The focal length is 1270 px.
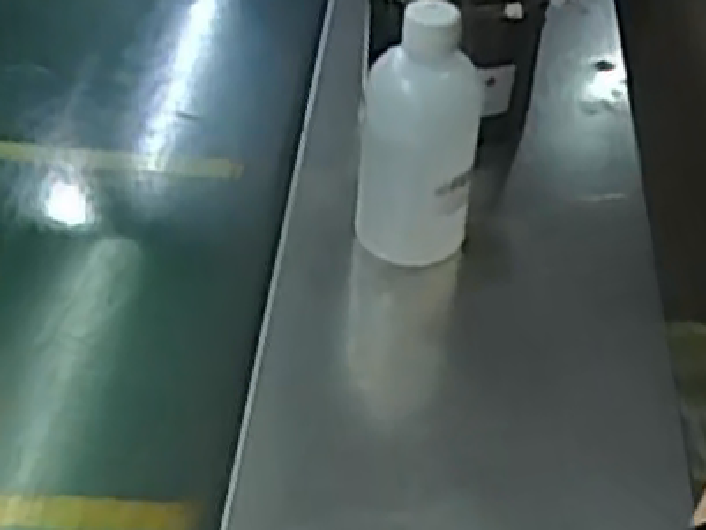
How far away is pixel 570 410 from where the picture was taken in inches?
30.91

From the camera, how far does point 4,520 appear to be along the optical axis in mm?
732

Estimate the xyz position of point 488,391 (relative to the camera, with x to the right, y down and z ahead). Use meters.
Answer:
(0.087, 0.081, 0.814)

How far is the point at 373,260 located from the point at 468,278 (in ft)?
0.233

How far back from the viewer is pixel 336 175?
112.5 centimetres

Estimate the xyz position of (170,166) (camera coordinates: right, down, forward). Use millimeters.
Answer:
(-154, -82, 1092)

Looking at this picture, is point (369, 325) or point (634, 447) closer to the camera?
point (634, 447)

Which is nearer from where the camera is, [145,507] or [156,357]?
[145,507]

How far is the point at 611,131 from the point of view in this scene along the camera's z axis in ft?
3.756

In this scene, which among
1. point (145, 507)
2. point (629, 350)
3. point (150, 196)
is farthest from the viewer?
point (150, 196)

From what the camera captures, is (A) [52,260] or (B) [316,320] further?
(A) [52,260]

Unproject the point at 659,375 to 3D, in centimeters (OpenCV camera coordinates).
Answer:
(19.8, 7.1, 81.0)

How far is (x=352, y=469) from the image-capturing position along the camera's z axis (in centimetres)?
76.8

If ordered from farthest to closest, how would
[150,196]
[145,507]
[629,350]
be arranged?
[150,196] > [629,350] > [145,507]

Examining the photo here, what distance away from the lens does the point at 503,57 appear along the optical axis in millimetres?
1070

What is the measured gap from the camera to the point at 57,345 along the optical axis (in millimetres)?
864

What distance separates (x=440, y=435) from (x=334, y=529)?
10.2 cm

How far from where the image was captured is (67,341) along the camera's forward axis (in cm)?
86.4

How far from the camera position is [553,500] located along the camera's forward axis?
0.713 m

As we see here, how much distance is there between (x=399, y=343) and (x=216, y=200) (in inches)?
10.81

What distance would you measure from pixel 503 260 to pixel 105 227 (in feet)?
1.248

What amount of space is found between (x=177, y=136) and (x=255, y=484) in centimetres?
44.9

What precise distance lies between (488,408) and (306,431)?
0.119 meters
